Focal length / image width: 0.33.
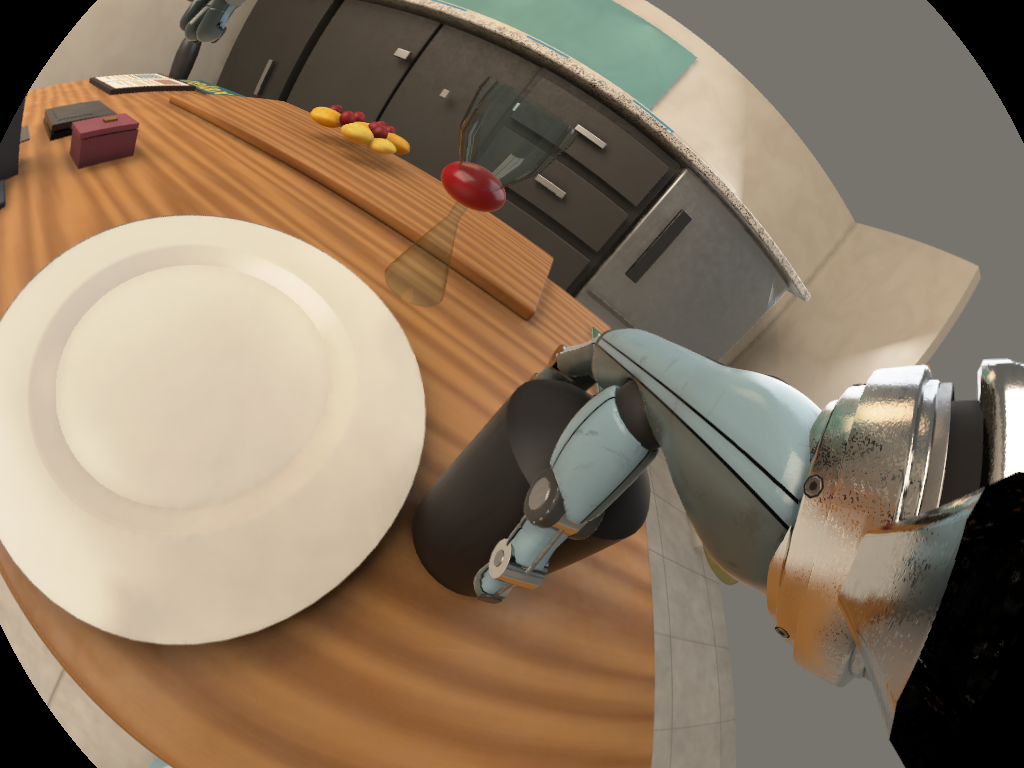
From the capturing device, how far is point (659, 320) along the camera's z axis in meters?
1.905

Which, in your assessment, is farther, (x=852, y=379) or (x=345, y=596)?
(x=852, y=379)

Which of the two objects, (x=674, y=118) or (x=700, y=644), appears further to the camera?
(x=674, y=118)

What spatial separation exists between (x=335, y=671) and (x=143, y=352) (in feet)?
0.861

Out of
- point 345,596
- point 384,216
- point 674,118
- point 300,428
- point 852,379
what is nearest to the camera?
point 345,596

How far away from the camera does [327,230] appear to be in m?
0.429

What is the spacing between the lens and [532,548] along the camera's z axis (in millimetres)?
120

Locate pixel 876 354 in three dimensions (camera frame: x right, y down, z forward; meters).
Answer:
(2.270, -0.184, 1.239)

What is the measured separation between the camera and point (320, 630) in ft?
0.454

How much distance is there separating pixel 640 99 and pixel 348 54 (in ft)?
6.633

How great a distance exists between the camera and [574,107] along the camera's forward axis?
1.331 m

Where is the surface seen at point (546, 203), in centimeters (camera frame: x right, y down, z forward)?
(18.4, -96.3, 163.9)

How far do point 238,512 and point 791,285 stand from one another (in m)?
2.465

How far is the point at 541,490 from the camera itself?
0.399 feet

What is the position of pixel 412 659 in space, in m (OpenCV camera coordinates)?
(-0.062, 0.171, 0.156)

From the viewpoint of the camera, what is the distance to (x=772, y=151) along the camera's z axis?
164.6cm

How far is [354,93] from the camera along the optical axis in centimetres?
144.0

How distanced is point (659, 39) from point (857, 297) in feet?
7.771

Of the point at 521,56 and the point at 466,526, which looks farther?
the point at 521,56

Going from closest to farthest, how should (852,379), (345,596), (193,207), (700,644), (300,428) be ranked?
(345,596) → (300,428) → (193,207) → (700,644) → (852,379)

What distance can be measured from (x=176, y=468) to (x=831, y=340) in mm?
2926

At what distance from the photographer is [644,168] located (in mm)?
1438

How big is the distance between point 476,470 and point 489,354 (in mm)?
305
